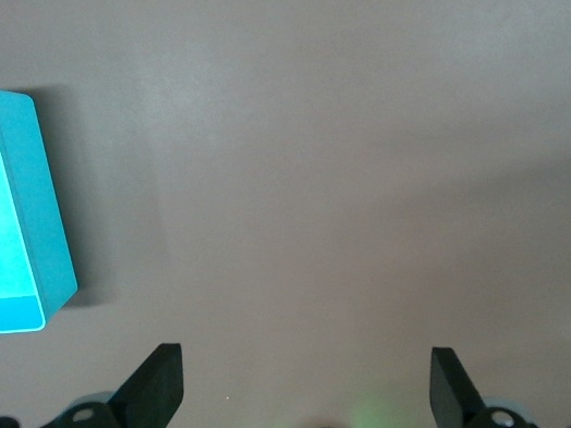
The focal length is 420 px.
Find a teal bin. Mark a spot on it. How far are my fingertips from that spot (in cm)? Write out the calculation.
Where the fingertips would meet: pixel (307, 371), depth ≈ 16.4 cm
Teal bin: pixel (23, 288), depth ≈ 65.5 cm
Ahead = object depth - fingertip depth = 65.5 - 16.4 = 49.1 cm
Right of the fingertips ≈ -47.5 cm
Down from the fingertips ≈ 5.7 cm
Distance = √(ahead² + right² + down²) = √(49.1² + (-47.5)² + 5.7²) = 68.6 cm
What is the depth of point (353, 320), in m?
0.690
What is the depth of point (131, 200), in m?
0.630
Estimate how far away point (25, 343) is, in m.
0.678
